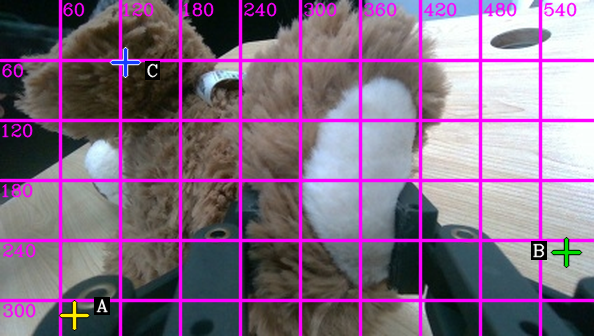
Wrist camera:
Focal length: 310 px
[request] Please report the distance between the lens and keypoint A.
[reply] Close to 5.1 centimetres.
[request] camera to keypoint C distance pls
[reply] 13.8 centimetres from the camera.
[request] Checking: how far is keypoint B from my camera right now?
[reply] Maybe 14.5 centimetres.
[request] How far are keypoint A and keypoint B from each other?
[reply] Best guess: 19.2 centimetres.
